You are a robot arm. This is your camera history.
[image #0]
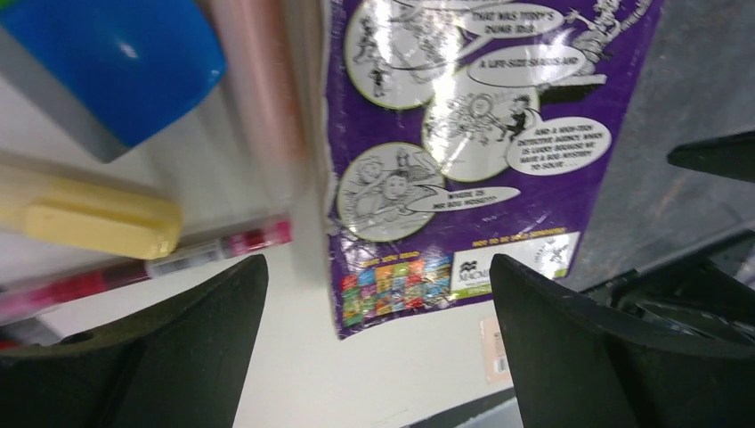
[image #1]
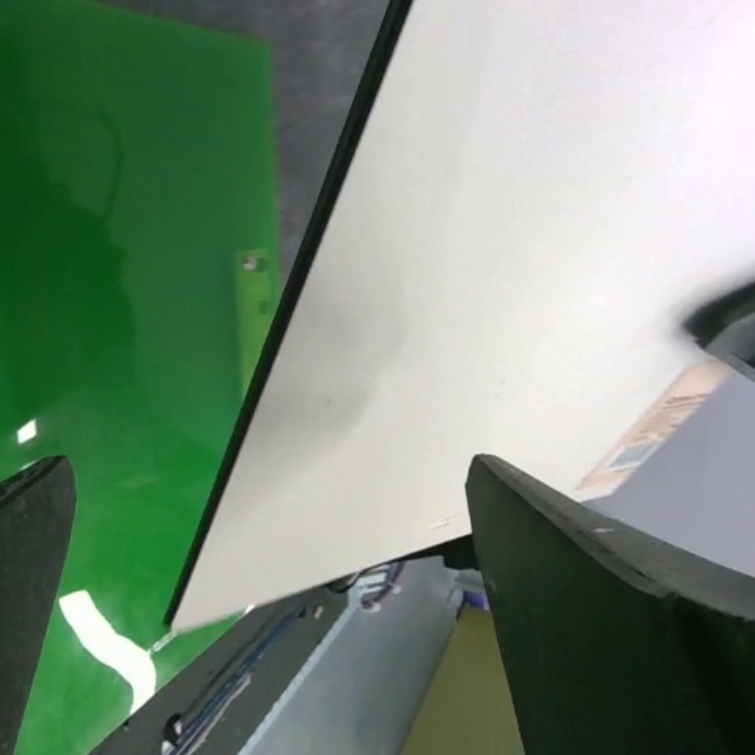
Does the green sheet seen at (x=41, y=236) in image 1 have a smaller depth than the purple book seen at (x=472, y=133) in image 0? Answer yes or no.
No
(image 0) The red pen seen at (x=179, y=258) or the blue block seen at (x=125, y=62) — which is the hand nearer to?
red pen
